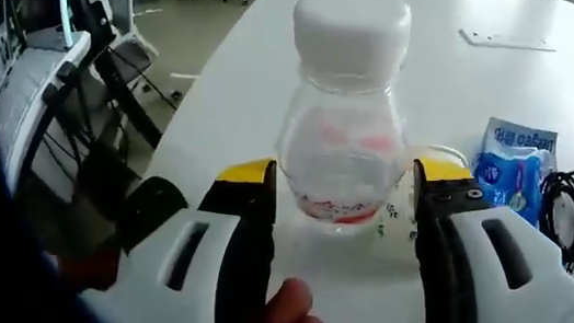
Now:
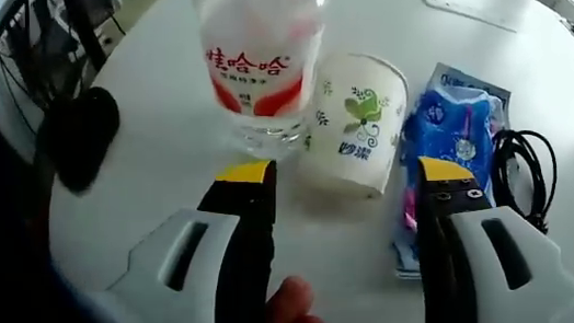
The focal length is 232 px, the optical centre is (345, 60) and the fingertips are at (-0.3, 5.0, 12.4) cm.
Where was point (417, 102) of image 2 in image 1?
[474, 163]
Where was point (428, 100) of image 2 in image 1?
[485, 162]
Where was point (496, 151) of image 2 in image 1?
[544, 195]
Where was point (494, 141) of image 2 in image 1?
[543, 186]
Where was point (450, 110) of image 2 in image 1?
[504, 166]
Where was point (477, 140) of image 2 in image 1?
[527, 192]
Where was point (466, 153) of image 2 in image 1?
[517, 205]
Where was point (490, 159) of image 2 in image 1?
[538, 205]
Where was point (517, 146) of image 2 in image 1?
[564, 186]
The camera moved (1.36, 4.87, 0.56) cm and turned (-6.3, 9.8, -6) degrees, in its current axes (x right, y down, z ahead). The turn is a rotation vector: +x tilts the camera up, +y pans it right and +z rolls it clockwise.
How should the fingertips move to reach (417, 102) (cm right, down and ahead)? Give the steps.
Same point in image 1: (474, 163)
Lens distortion: too large to triangulate
Depth by eye ≈ 20.3 cm
Right of the camera ≈ 6.6 cm
Down from the camera ≈ 3.8 cm
Offset = (right, down, depth) − fingertips = (6.6, 3.8, 20.3) − (-0.3, 5.0, 12.4) = (6.9, -1.2, 7.9) cm
Would the fingertips close on that exact spot? no
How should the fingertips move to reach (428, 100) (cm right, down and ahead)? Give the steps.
Same point in image 1: (485, 162)
Lens distortion: too large to triangulate
Depth by eye ≈ 19.1 cm
Right of the camera ≈ 7.3 cm
Down from the camera ≈ 3.4 cm
Offset = (right, down, depth) − fingertips = (7.3, 3.4, 19.1) − (-0.3, 5.0, 12.4) = (7.6, -1.6, 6.7) cm
Would the fingertips close on that exact spot? no
